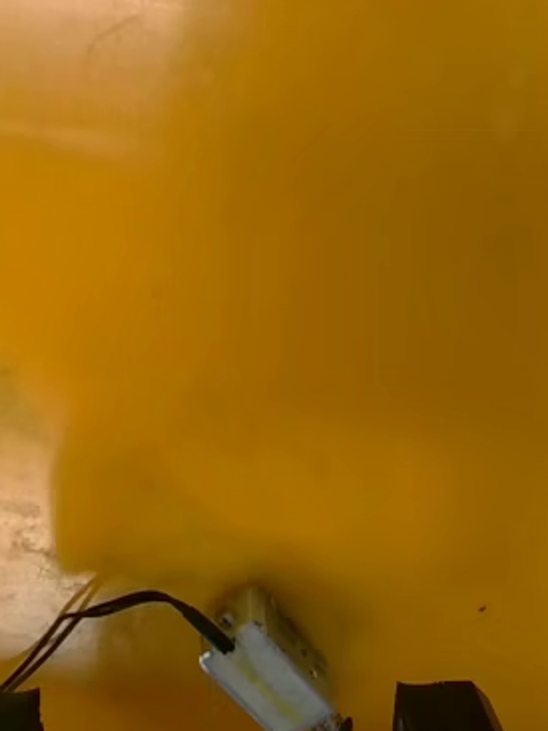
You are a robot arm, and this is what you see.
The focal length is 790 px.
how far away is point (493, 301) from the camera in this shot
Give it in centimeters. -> I'd say 10.4 centimeters.
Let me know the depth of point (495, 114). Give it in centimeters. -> The depth is 9.5 centimeters.
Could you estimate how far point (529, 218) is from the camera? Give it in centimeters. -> 10.0 centimeters from the camera.
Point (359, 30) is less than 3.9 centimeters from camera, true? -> no
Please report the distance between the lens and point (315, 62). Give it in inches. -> I'd say 3.6 inches.
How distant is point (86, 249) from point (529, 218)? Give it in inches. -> Straight line: 2.2 inches.
